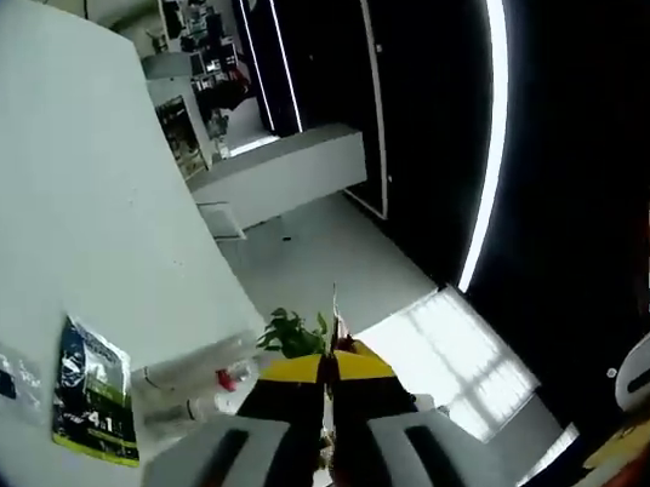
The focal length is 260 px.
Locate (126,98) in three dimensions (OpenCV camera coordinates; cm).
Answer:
(-57.8, -41.9, 48.6)

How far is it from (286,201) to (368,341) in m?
1.939

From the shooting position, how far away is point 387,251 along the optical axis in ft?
10.932

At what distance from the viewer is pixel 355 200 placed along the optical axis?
4190 mm

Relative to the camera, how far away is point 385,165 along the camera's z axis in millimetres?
3094

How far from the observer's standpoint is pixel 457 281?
2.537 metres

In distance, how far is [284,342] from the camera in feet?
3.199

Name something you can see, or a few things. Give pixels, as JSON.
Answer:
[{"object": "white counter", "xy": [60, 201]}, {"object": "dark green packet", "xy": [93, 391]}, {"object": "small clear sachet", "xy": [6, 380]}]

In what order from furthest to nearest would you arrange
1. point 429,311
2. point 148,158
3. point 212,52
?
point 212,52
point 429,311
point 148,158

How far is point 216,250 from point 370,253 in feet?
7.994

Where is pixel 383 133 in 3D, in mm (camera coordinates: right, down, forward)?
(726, -1337, 2876)

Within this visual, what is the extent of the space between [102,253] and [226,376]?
0.878 feet

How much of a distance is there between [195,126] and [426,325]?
314.7cm

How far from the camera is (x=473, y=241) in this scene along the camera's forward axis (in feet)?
6.465

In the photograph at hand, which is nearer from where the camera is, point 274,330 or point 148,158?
point 148,158

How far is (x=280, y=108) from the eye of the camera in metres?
5.027

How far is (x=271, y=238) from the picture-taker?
3.739m
